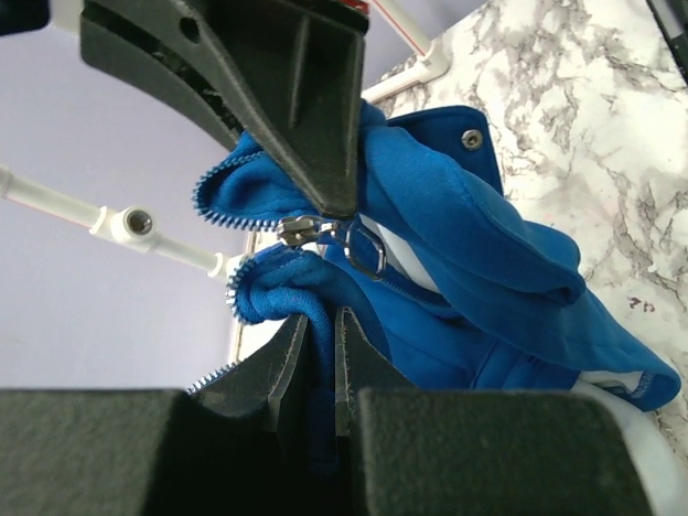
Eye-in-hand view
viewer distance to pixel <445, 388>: 14 in
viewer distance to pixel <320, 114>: 6 in
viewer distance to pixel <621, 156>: 17 in
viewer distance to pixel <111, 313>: 27 in
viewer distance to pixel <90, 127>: 29 in
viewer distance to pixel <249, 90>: 6 in
